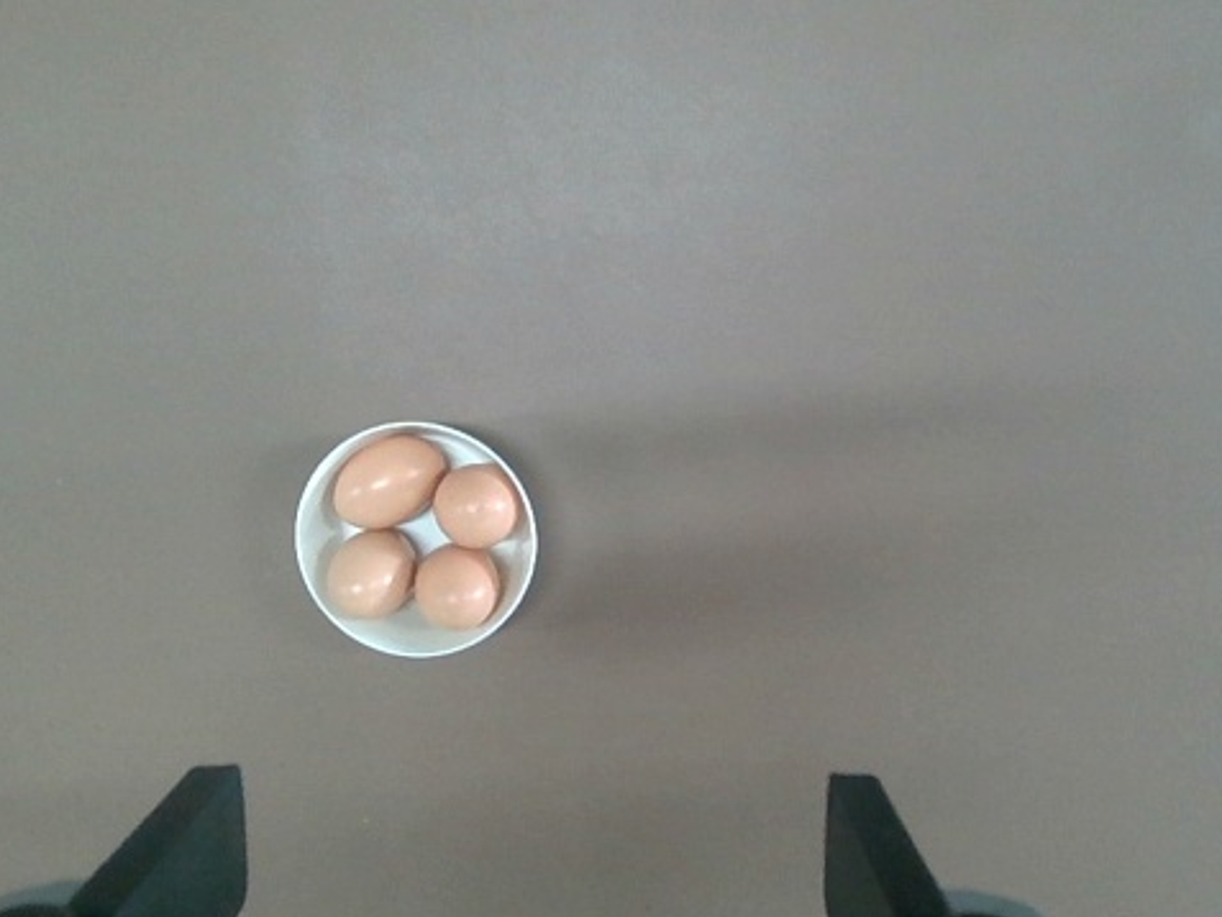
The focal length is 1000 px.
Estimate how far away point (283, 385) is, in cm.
52.4
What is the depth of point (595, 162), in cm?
50.8
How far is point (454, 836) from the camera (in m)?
0.555
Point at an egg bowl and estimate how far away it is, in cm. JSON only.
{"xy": [403, 633], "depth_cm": 50.3}
